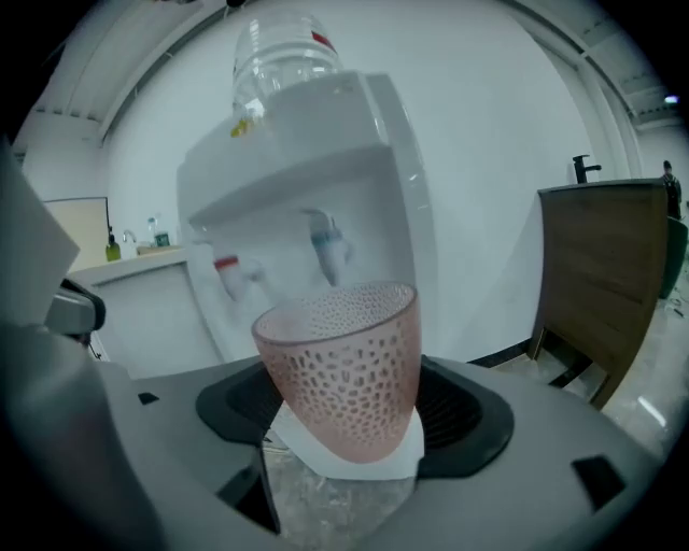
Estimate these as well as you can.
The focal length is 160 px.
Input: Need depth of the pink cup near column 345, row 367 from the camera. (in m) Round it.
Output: 0.05
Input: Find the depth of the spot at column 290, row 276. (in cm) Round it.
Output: 19
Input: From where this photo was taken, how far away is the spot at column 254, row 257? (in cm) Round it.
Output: 19
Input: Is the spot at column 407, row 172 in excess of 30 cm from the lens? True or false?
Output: False
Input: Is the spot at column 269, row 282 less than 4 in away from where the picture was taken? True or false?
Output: False
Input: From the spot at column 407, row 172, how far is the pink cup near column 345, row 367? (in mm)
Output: 158
